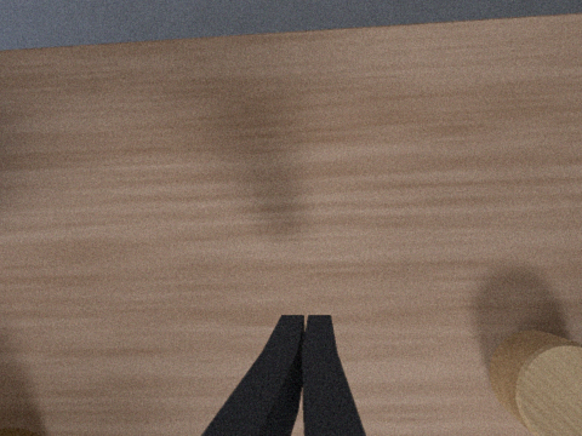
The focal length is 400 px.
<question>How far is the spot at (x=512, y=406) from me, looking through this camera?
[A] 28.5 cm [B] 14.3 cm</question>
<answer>[B] 14.3 cm</answer>
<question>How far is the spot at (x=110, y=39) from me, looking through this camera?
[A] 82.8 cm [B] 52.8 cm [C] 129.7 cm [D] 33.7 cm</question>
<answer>[A] 82.8 cm</answer>
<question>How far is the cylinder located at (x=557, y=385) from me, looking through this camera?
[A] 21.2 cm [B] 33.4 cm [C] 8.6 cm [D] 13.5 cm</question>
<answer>[D] 13.5 cm</answer>
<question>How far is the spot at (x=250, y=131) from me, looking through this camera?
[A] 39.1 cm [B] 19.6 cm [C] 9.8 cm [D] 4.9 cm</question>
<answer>[B] 19.6 cm</answer>
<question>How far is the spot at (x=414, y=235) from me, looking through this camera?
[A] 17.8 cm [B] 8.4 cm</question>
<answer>[A] 17.8 cm</answer>
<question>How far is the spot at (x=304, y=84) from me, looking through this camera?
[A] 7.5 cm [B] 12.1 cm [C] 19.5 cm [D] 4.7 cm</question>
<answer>[C] 19.5 cm</answer>
